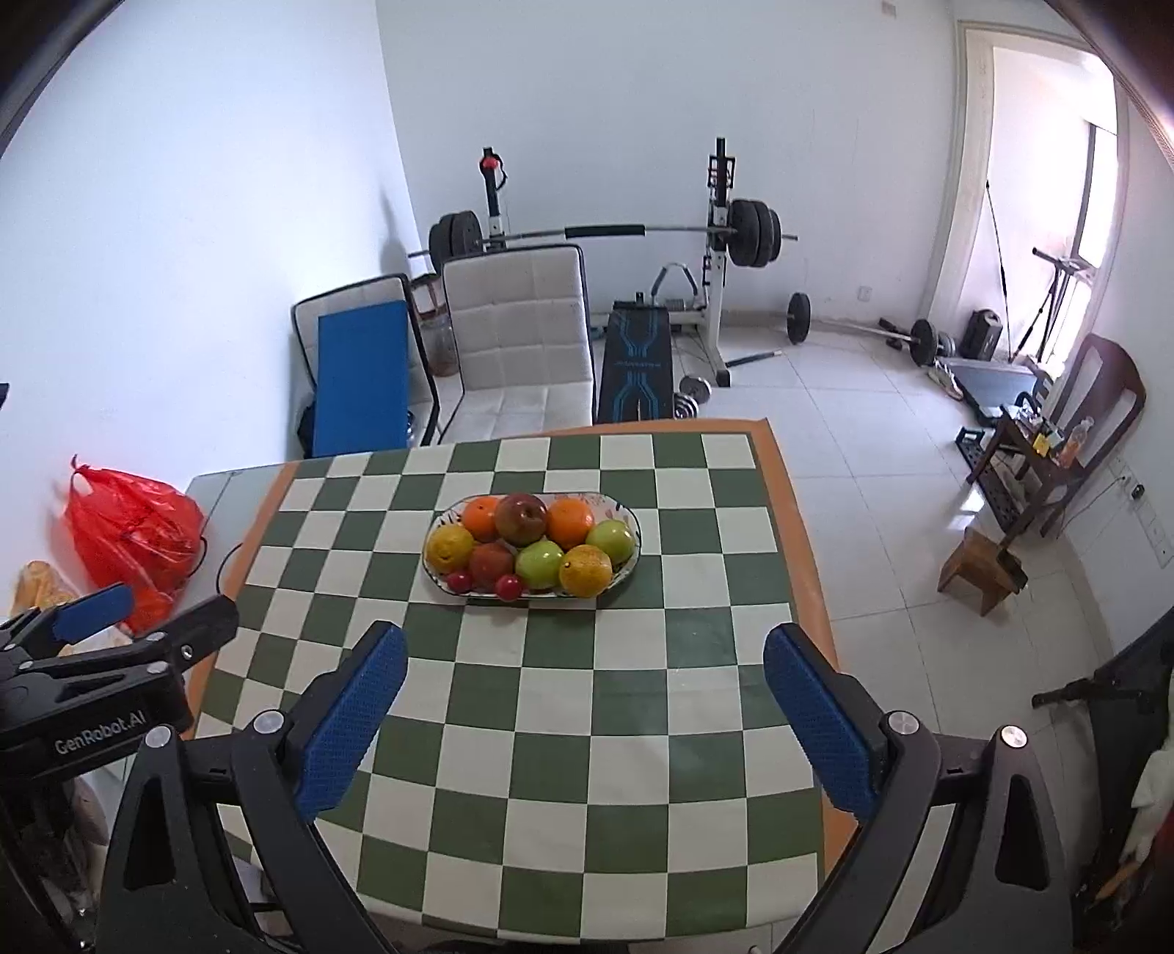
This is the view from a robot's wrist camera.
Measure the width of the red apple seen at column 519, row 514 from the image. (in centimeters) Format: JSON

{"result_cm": 6.0}

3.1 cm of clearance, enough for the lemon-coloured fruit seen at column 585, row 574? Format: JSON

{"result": false}

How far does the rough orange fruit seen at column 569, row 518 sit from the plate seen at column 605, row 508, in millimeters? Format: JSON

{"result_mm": 69}

